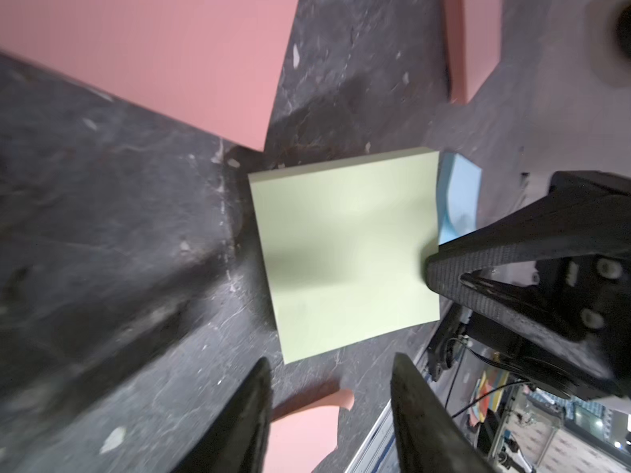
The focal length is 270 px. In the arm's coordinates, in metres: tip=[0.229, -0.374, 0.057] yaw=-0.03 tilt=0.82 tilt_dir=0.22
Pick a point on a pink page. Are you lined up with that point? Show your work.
Pink page: pixel (187, 53)
Going straight down, the gripper lands at: (293, 342)
Error right in the image ≈ -0.021 m
Error up in the image ≈ 0.097 m
Image right, in the arm's axes = (cos(yaw), sin(yaw)) = (cos(-0.03), sin(-0.03)) = (1.000, -0.030)
Image up, in the arm's axes = (-sin(yaw), cos(yaw)) = (0.030, 1.000)
Move = error right × image right + error up × image up = -0.021 × (1.000, -0.030) + 0.097 × (0.030, 1.000) = (-0.018, 0.098) m
Goal = tip + move = (0.229, -0.374) + (-0.018, 0.098) = (0.211, -0.276) m
Length of the move = √((-0.018)² + 0.098²) = 0.100 m
Lined up (within 0.02 m)? 0.100 ≥ 0.02, so no
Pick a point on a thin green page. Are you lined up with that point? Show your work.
Thin green page: pixel (347, 215)
Going straight down, the gripper lands at: (293, 342)
Error right in the image ≈ 0.018 m
Error up in the image ≈ 0.050 m
Image right, in the arm's axes = (cos(yaw), sin(yaw)) = (cos(-0.03), sin(-0.03)) = (1.000, -0.030)
Image up, in the arm's axes = (-sin(yaw), cos(yaw)) = (0.030, 1.000)
Move = error right × image right + error up × image up = 0.018 × (1.000, -0.030) + 0.050 × (0.030, 1.000) = (0.019, 0.049) m
Goal = tip + move = (0.229, -0.374) + (0.019, 0.049) = (0.248, -0.325) m
Length of the move = √(0.019² + 0.049²) = 0.053 m
Lined up (within 0.02 m)? 0.053 ≥ 0.02, so no
